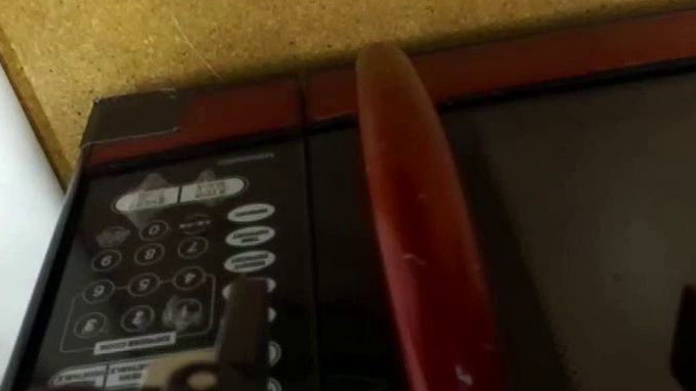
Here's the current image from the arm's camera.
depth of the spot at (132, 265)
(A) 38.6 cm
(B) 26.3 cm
B
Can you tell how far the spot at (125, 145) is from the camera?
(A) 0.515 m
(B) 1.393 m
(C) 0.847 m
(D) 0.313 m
D
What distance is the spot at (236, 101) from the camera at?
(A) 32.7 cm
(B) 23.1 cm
A
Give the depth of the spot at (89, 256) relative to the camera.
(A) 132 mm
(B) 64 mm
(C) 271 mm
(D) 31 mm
C
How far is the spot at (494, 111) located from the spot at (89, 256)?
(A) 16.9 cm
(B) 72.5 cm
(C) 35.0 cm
A
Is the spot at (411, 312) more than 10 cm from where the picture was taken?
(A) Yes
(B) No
A
